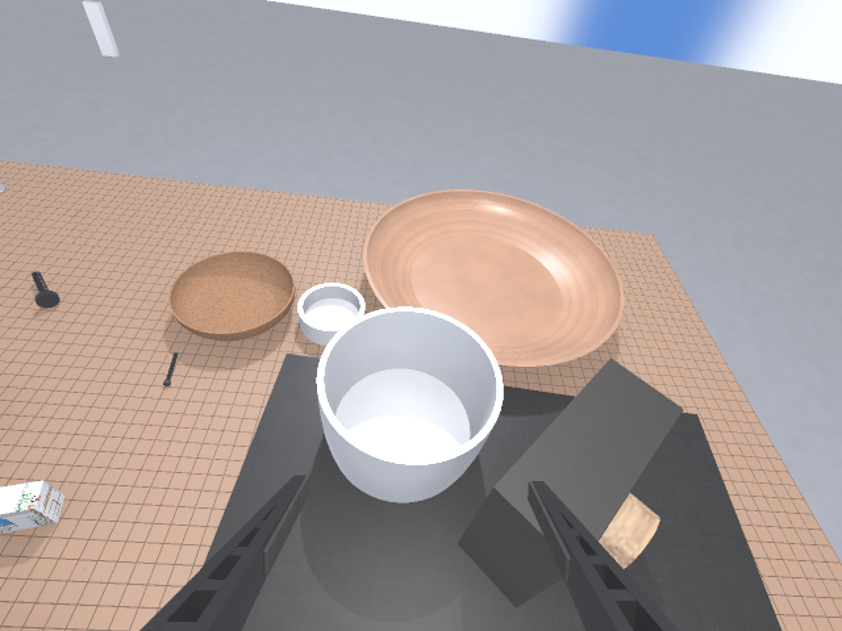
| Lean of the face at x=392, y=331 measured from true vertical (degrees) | 1 |
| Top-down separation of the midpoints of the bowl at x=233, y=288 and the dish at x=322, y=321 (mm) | 77 |
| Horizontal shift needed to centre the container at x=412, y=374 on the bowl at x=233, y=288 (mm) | 171 |
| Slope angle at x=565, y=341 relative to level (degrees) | 28 |
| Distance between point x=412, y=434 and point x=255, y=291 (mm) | 187 |
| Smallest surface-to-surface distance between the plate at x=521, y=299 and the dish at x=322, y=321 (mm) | 12 |
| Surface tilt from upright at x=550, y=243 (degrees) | 62 |
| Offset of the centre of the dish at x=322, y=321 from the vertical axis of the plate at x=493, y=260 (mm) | 148 |
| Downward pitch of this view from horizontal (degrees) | 47 |
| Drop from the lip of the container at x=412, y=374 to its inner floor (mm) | 60 |
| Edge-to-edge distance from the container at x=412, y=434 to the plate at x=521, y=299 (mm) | 3 |
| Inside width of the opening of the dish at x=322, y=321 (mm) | 45 |
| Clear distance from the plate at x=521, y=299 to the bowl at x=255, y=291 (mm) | 57 |
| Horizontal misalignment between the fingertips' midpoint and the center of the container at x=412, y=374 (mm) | 86 |
